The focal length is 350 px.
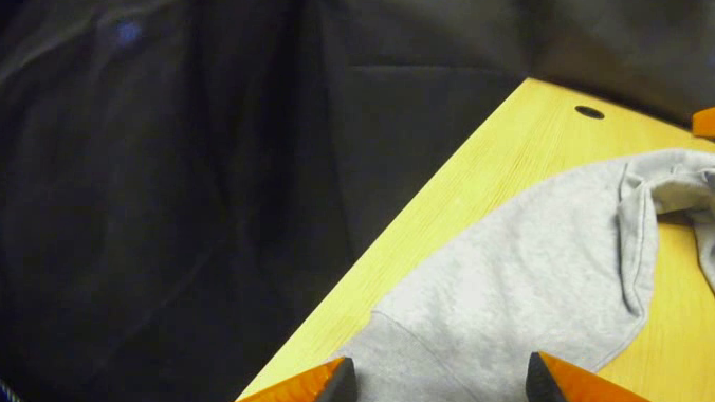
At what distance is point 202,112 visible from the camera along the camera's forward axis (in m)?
0.39

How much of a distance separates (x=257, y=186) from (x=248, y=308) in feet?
0.78

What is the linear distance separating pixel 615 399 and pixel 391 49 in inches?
25.49

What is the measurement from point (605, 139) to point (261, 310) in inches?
25.96

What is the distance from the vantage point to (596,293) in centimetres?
18.7

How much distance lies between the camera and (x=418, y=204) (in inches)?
11.58

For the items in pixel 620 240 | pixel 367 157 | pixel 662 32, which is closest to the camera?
pixel 620 240

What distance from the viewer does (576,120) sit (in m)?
0.42

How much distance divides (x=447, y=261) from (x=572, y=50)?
0.57m

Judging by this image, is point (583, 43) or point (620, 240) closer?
point (620, 240)

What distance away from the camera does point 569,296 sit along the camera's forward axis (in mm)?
190

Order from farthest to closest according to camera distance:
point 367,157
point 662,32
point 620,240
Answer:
point 367,157, point 662,32, point 620,240

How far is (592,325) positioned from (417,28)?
0.60 metres

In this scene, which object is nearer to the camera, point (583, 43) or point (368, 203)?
point (583, 43)

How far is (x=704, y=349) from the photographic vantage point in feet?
0.39

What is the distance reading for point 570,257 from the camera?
21.9cm

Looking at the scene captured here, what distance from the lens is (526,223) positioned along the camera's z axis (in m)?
0.25

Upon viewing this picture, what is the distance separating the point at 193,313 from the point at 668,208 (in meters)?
0.61

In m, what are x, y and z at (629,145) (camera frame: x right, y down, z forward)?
(0.375, -0.100, 0.359)

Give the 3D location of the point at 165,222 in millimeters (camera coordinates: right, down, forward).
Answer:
(-247, 25, 378)

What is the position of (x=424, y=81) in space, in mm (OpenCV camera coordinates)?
(118, -263, 610)

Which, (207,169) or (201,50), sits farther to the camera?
(207,169)

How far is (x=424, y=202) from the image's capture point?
29.6cm
